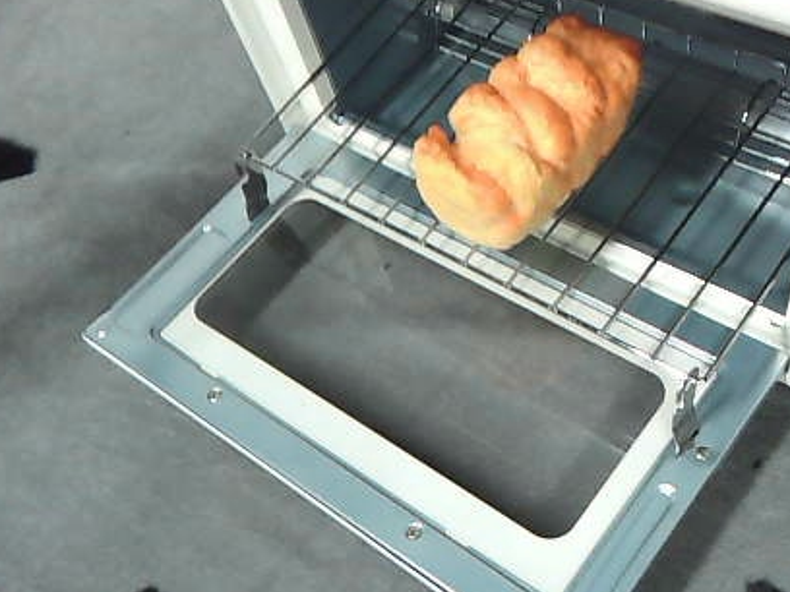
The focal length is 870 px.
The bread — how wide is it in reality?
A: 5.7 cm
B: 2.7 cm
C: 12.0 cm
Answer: A
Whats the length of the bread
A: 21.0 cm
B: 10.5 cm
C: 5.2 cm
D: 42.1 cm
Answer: B
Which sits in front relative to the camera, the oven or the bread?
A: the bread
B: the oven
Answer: A
